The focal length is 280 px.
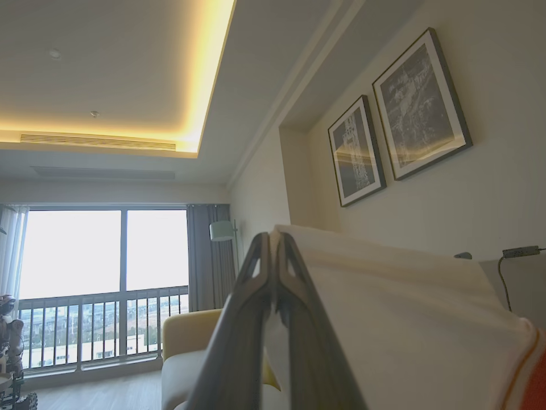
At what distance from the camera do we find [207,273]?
11.821 ft

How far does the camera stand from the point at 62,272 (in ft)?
10.51

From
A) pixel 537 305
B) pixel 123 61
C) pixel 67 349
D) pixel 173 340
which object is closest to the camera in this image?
pixel 537 305

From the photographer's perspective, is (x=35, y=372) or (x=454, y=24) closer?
(x=454, y=24)

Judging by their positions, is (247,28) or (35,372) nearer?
(247,28)

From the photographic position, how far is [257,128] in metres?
2.61

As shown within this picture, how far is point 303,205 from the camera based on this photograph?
84.90 inches

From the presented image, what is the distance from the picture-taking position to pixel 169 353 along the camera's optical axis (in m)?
2.44

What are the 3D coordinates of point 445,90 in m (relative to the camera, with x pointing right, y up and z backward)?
(0.750, 0.499, -1.212)

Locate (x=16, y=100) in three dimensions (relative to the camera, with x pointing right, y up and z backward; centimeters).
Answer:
(-215.3, 88.0, -224.9)

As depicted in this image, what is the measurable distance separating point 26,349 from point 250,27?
12.654 ft

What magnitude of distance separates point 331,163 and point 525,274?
56.96 inches

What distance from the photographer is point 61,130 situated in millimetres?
2731

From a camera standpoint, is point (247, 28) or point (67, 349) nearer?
point (247, 28)

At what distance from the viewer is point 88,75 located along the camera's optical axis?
82.76 inches

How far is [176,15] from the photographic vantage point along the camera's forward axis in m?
1.73

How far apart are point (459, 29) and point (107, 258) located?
3920mm

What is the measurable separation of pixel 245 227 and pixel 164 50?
186.3cm

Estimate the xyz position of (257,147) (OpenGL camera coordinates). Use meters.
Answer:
(-0.148, 0.564, -2.773)

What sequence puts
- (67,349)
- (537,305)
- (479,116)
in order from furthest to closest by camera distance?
(67,349) > (479,116) > (537,305)

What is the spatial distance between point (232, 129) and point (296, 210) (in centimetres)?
102.6

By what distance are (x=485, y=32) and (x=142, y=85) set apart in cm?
227.2

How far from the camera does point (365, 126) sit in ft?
5.52
